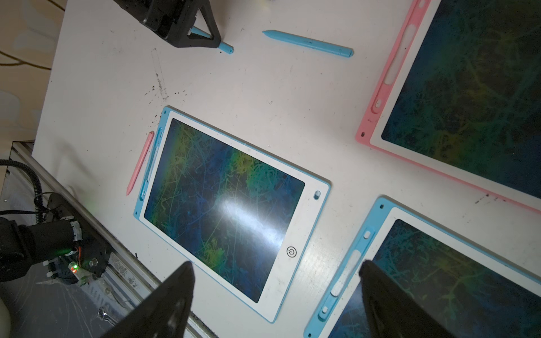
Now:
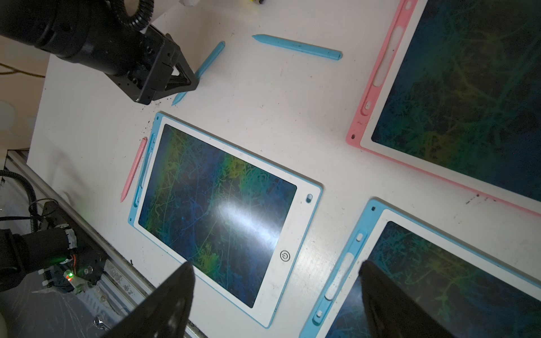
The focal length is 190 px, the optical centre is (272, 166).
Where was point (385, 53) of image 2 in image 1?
[396, 52]
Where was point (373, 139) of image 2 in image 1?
[383, 137]
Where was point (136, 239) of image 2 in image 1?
[141, 233]
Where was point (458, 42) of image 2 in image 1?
[471, 41]
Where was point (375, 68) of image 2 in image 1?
[386, 66]
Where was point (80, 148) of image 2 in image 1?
[86, 141]
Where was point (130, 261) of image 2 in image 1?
[135, 254]
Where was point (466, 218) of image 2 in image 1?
[475, 218]
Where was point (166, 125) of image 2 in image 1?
[173, 119]
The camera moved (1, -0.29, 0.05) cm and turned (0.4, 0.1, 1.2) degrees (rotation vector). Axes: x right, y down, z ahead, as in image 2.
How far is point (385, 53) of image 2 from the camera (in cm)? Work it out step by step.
Same point in image 1: (396, 52)
Lens distortion: small, but non-square pixels can throw off triangulation
Estimated depth ~ 20.5 cm
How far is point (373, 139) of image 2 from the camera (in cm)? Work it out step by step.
Same point in image 1: (383, 137)
Lens distortion: small
With the camera's turn undone = (383, 137) rotated by (-0.4, -0.1, -1.2) degrees = (382, 136)
Parallax in x = 382 - 373 = 9 px, too small to triangulate
Estimated depth ~ 20.7 cm
